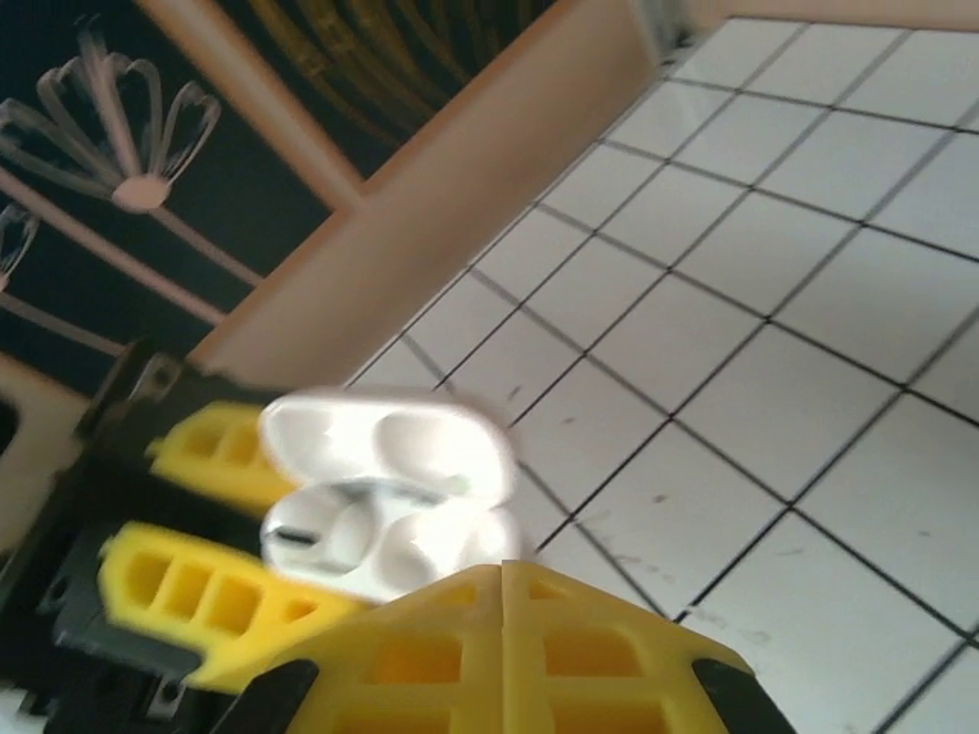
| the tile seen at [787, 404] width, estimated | 9.1 cm |
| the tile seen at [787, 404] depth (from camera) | 39.2 cm |
